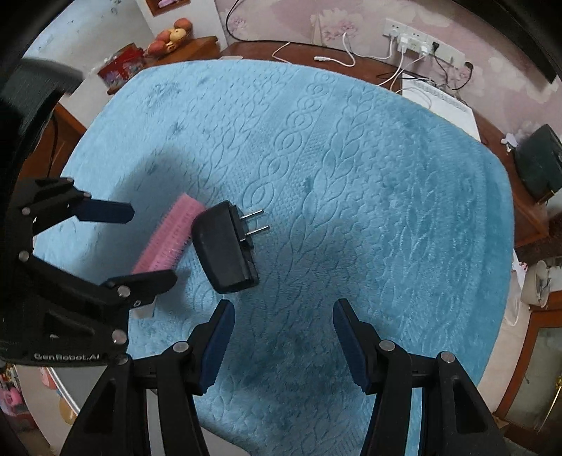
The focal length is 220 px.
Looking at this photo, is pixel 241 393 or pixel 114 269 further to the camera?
pixel 114 269

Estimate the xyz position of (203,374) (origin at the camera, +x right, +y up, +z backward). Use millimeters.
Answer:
(-30, -48, -67)

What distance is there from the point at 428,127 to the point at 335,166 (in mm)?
125

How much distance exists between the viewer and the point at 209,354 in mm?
77

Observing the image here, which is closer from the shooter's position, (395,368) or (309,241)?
(395,368)

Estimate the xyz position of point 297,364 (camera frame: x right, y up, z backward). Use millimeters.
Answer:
(9, -80, -132)

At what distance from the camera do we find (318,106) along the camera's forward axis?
6.95 inches

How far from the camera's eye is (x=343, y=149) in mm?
163

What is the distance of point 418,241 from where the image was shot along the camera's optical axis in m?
0.142

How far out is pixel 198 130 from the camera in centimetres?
18.3

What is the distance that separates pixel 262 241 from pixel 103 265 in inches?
6.69

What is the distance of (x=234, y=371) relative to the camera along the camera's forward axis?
134 mm

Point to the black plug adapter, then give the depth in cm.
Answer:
(225, 247), 13.0 cm

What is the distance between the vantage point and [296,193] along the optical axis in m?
0.158

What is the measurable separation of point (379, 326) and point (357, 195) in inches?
3.79

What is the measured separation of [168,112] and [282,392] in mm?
310

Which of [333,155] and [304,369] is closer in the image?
[304,369]

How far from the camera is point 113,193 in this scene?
0.180 m
